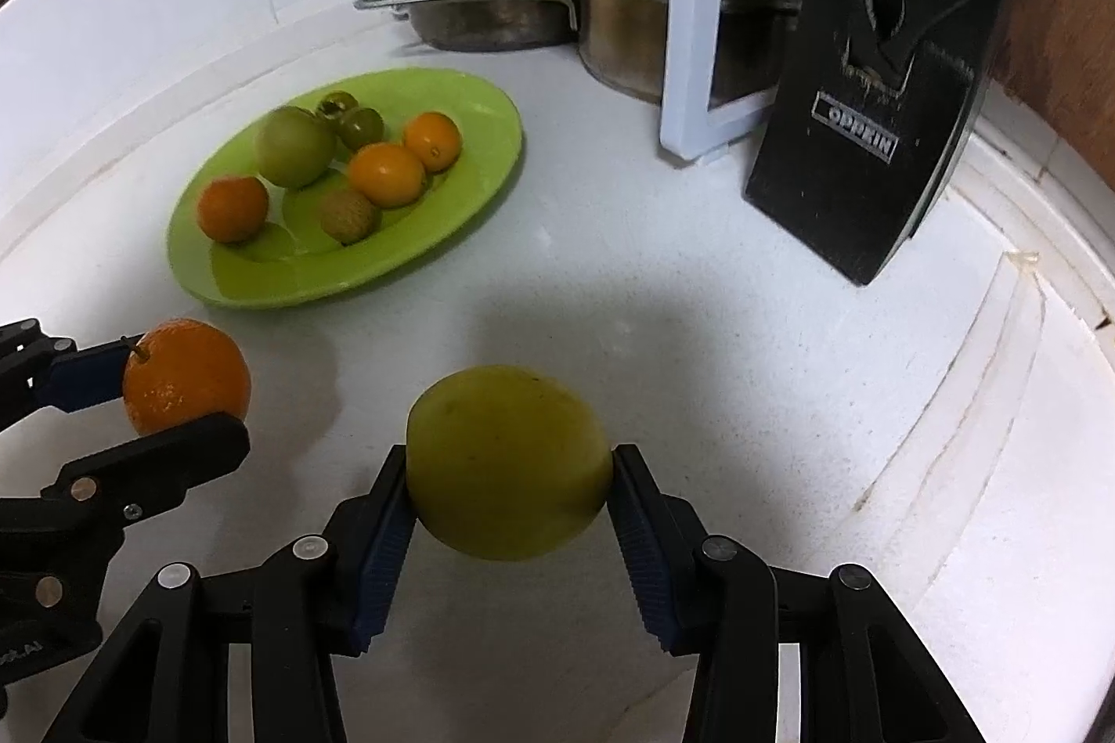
Kindly provide the distance between the green fruit at (x=295, y=146) and the yellow-green fruit at (x=508, y=459). No need to be exact. -> 22 cm
How wide is the yellow-green fruit at (x=508, y=459), so I know how far to open the claw? No need to be exact. -> 4 cm
Which of the yellow-green fruit at (x=508, y=459) and the green fruit at (x=295, y=146) is at the greater distance from the camera? -> The green fruit
